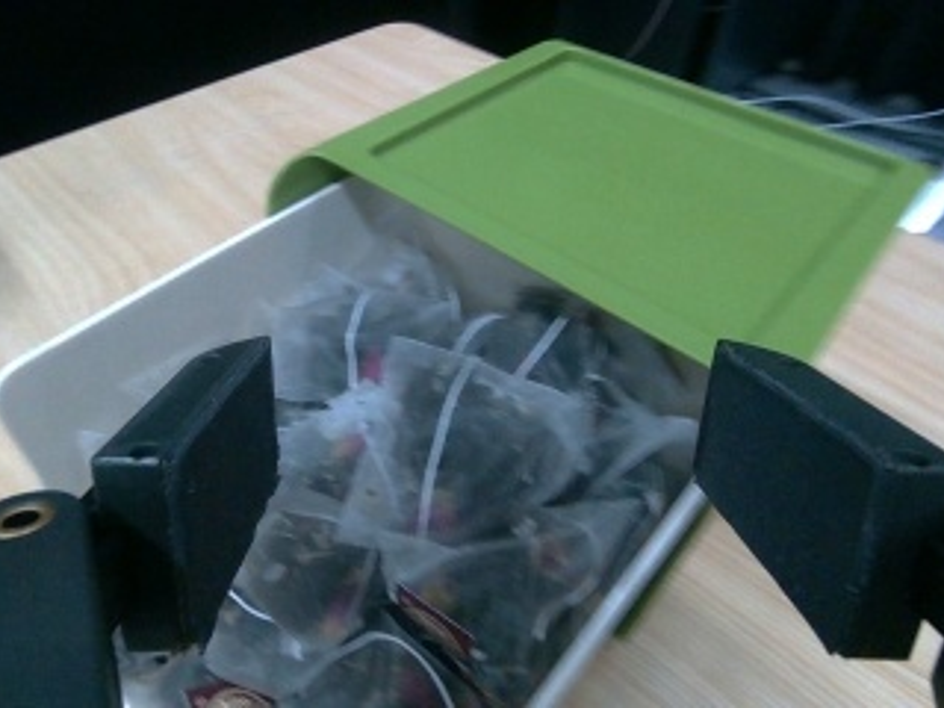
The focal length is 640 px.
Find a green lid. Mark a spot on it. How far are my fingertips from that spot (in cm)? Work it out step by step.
Where the fingertips would meet: at (474, 402), depth ≈ 11.2 cm
Green lid: at (697, 210), depth ≈ 17.4 cm
Forward = object depth - fingertip depth = 17.4 - 11.2 = 6.2 cm
Right of the fingertips ≈ 6.6 cm
Down from the fingertips ≈ -4.8 cm
Straight-line distance = sqrt(forward^2 + right^2 + down^2) = sqrt(6.2^2 + 6.6^2 + (-4.8)^2) = 10.2 cm
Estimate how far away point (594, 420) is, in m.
0.148
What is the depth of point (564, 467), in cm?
14.1
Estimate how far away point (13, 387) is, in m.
0.151
